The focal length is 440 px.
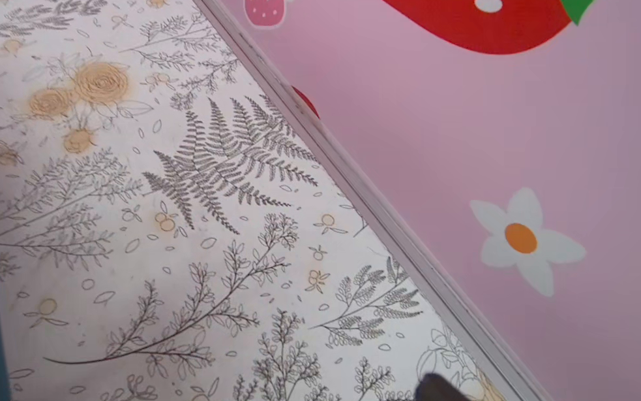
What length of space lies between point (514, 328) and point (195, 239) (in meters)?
0.213

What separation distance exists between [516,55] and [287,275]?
17.0 cm

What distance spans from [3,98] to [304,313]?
23.4 cm

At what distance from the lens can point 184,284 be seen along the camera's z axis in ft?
0.774

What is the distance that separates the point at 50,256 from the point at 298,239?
0.478 feet

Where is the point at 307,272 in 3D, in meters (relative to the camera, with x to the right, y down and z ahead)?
(-0.011, 0.039, 0.271)

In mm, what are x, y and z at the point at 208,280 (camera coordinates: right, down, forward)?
(-64, 42, 243)

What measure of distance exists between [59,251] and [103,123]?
94 millimetres

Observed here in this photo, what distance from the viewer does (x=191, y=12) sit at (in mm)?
370

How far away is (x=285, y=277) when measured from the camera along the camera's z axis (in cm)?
26.3

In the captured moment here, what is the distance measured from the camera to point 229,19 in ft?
1.478

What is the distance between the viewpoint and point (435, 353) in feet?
0.904

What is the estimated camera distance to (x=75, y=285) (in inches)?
8.26

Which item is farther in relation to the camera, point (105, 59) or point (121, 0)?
point (121, 0)

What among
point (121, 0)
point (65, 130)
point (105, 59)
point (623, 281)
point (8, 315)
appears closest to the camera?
point (8, 315)

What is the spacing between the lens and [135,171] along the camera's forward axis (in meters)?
0.261

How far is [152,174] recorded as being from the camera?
26.5 cm

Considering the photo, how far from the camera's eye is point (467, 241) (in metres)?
0.336

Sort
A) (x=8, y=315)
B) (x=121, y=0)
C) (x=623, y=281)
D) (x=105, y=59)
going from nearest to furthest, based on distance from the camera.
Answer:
(x=8, y=315) < (x=623, y=281) < (x=105, y=59) < (x=121, y=0)

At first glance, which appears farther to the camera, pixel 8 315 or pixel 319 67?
pixel 319 67

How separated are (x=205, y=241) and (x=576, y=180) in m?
0.202

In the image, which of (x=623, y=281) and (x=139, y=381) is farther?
(x=623, y=281)

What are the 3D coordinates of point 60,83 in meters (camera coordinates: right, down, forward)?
(-0.185, -0.078, 0.274)
